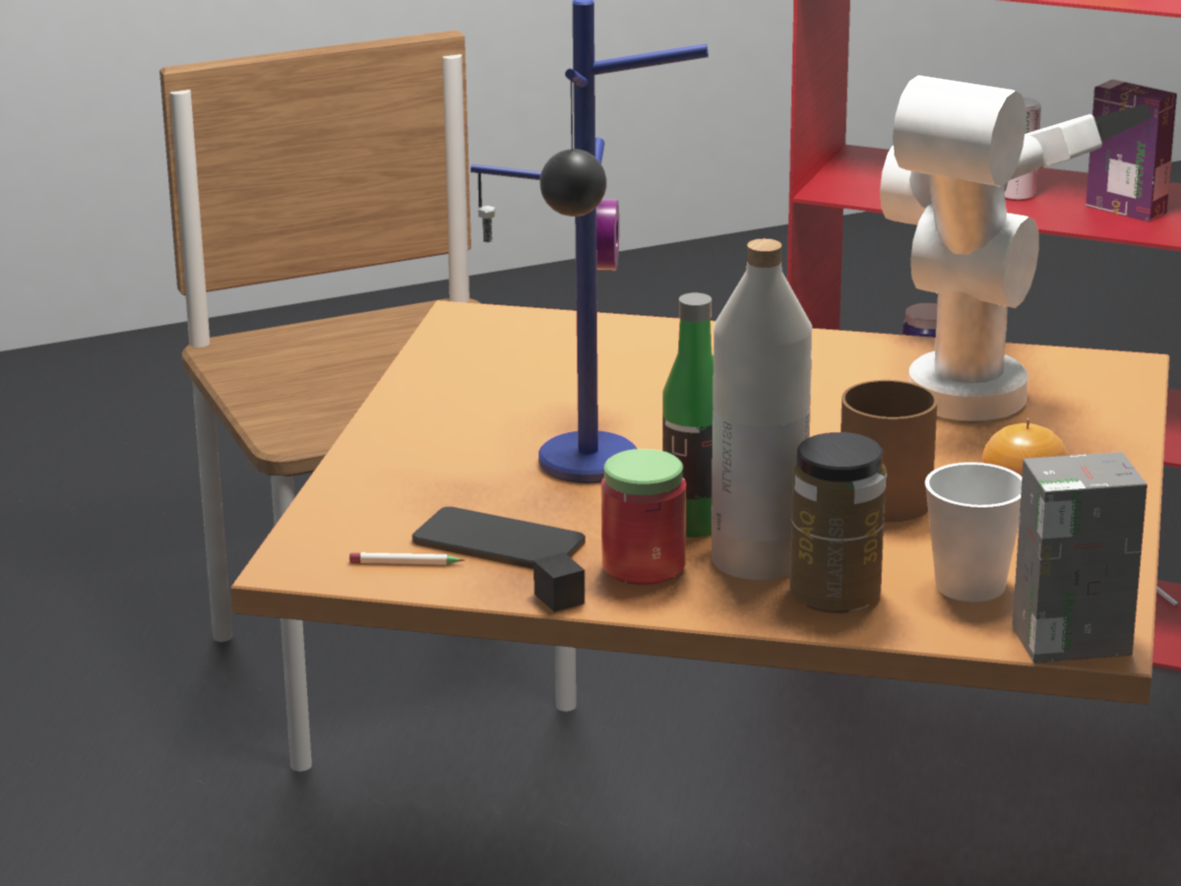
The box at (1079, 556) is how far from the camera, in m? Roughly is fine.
2.3
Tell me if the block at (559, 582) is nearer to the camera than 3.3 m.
yep
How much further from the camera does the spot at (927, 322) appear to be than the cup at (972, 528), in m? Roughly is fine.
1.4
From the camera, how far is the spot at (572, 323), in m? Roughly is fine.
3.0
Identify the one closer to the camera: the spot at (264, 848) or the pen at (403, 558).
pen at (403, 558)
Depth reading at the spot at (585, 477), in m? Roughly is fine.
2.6
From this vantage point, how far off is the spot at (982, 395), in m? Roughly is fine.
2.7
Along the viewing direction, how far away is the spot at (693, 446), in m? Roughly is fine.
2.5
